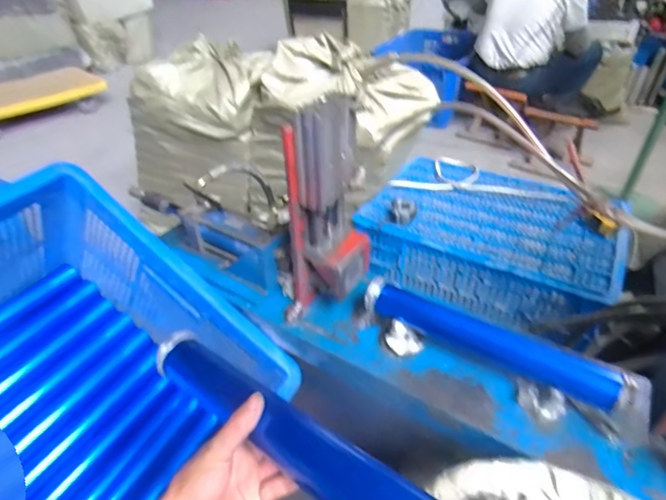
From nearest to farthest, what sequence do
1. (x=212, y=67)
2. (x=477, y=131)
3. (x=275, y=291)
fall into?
(x=275, y=291) → (x=212, y=67) → (x=477, y=131)

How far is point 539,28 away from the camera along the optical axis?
1.925m

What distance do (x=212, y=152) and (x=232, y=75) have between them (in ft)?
0.821

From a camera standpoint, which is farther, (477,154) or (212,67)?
(477,154)

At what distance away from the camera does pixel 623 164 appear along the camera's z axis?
201.2 centimetres

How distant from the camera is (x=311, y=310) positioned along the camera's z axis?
720mm

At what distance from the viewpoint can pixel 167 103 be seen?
116.3 cm

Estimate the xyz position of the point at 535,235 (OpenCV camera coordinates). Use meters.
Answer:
(0.516, -0.037, 1.072)

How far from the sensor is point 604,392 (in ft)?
1.664

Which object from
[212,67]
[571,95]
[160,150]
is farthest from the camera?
[571,95]

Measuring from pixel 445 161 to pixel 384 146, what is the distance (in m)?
0.408

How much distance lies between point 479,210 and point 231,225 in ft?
2.365

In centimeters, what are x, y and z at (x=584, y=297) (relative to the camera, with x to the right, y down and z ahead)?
(55.5, 10.5, 92.9)

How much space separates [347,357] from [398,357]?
3.10 inches

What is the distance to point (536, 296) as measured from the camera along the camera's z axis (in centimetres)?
100.4

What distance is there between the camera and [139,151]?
139.5 cm

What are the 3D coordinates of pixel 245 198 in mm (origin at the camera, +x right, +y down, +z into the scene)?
(-278, -164, 1331)

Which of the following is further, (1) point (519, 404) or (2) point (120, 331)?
(2) point (120, 331)

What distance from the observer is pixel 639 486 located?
49.0 cm

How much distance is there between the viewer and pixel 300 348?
0.717 m

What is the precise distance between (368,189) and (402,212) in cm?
11.3

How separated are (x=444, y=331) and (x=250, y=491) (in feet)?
1.214

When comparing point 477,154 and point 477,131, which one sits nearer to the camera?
point 477,154
